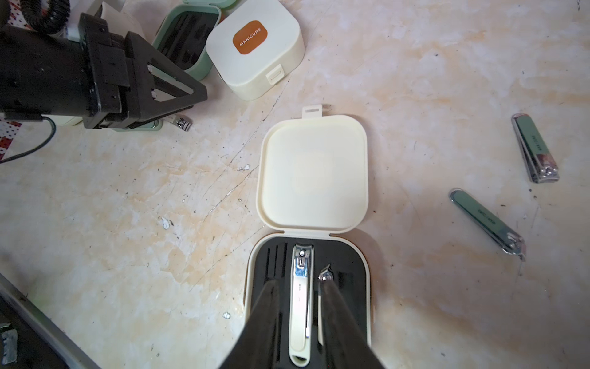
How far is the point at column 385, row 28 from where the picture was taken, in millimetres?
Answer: 246 mm.
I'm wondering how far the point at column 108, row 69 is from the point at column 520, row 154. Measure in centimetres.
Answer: 35.5 cm.
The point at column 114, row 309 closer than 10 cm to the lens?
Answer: No.
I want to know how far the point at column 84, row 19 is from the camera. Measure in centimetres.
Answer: 17.0 cm.
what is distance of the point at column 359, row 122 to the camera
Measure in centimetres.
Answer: 22.4 cm.
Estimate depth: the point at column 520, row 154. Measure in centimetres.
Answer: 17.7 cm.
